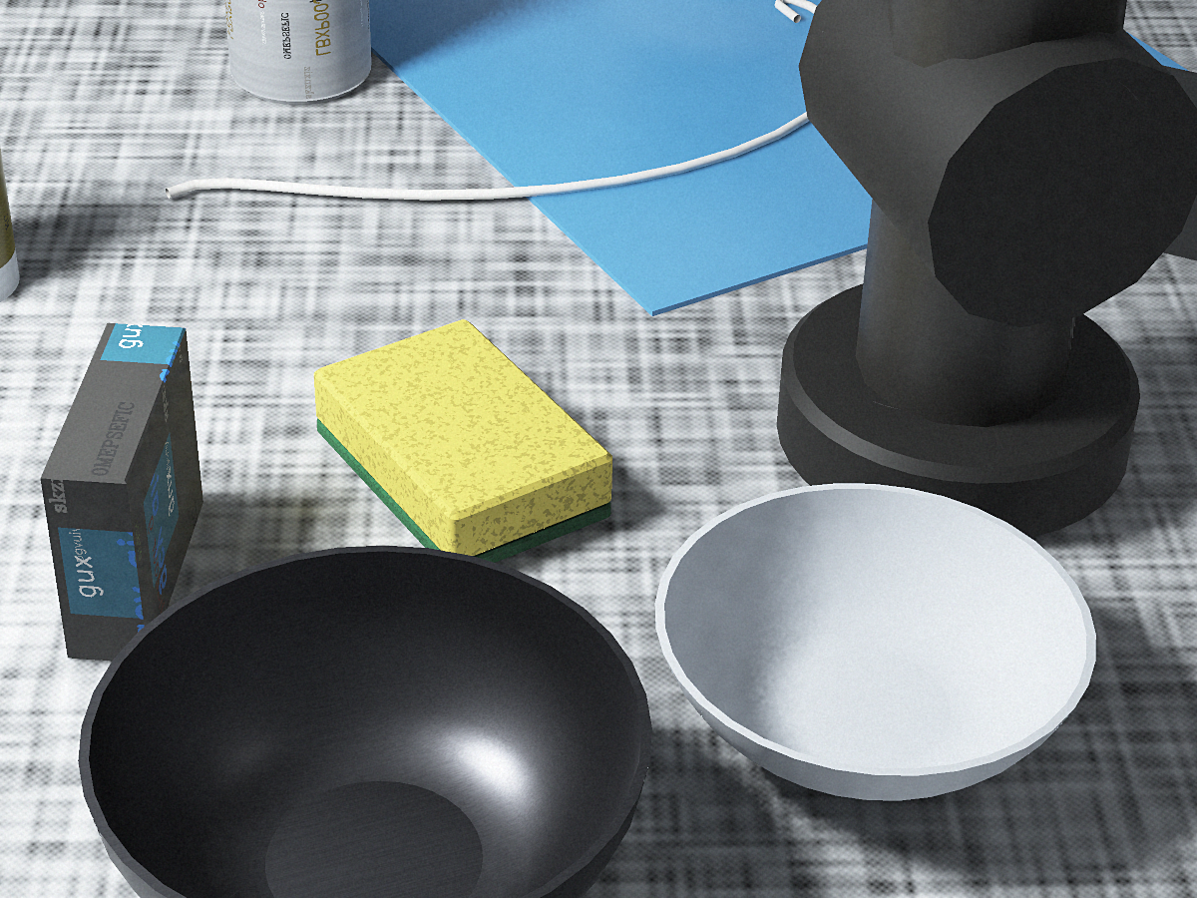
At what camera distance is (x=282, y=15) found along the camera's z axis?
3.526 feet

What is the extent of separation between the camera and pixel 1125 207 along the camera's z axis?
797 mm

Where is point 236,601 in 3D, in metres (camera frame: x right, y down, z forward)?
(-0.113, 0.048, 0.751)

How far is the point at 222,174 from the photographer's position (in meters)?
1.056

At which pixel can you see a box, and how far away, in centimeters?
[123,488], 75.7 centimeters

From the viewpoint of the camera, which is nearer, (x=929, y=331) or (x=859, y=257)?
(x=929, y=331)

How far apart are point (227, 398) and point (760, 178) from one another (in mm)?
273

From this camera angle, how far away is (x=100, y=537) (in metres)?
0.770

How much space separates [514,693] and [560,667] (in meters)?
0.020

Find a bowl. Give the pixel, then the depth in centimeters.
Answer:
(874, 639), 81.4 centimeters

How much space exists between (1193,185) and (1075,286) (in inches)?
2.01

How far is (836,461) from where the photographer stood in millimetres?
862

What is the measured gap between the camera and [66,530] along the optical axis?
769 mm

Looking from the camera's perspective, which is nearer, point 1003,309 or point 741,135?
point 1003,309

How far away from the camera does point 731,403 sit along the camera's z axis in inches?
36.53

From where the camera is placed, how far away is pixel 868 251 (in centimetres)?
86.3

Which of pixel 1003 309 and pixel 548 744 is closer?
pixel 548 744

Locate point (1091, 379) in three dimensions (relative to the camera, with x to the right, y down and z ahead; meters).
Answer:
(0.182, -0.026, 0.885)

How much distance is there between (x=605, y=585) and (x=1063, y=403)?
0.182m
